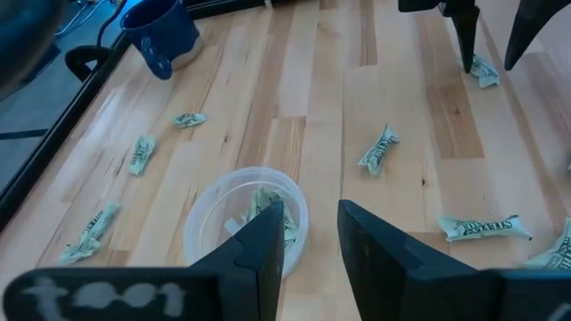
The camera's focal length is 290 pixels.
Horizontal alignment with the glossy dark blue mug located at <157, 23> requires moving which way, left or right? left
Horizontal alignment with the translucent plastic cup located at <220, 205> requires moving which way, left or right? left
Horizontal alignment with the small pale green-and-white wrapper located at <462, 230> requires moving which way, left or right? right
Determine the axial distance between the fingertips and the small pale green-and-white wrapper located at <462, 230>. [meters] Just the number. 0.100
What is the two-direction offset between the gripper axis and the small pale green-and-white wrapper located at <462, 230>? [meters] right by 0.128; down by 0.072
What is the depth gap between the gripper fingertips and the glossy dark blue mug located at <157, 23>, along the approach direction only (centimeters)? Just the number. 38.0
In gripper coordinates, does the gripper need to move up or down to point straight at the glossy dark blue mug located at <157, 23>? up
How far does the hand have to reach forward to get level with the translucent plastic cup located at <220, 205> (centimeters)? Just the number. 14.5
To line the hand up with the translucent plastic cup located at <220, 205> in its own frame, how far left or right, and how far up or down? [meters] left by 0.073; down by 0.074
